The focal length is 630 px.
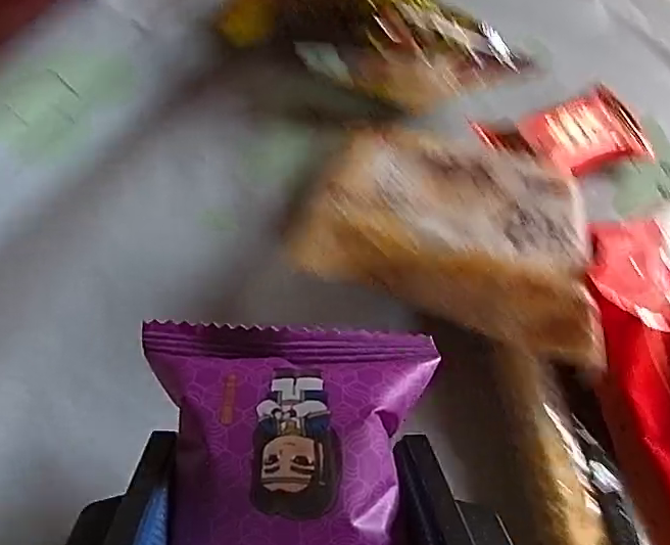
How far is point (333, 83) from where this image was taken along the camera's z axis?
218mm

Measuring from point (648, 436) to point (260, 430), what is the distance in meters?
0.099

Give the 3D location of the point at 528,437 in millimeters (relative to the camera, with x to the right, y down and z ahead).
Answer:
(48, 40, 147)

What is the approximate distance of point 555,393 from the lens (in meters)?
0.151

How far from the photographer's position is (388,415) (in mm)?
105

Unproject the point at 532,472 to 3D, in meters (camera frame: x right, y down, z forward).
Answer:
(0.049, 0.049, 0.144)

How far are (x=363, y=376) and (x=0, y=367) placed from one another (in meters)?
0.097

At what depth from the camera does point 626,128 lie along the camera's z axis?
0.725 ft

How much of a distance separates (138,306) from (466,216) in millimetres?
88

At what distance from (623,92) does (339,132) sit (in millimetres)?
143

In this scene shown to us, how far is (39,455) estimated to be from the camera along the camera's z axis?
134 millimetres

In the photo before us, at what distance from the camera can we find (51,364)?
0.147 meters

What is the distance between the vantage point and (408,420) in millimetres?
157

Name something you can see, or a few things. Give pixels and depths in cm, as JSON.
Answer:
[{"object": "purple packet", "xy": [292, 471], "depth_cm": 9.6}]

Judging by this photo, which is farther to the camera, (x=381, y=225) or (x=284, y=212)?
(x=284, y=212)

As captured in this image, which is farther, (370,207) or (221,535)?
(370,207)

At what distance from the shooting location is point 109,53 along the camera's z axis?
8.30 inches

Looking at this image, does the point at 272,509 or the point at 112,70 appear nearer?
the point at 272,509
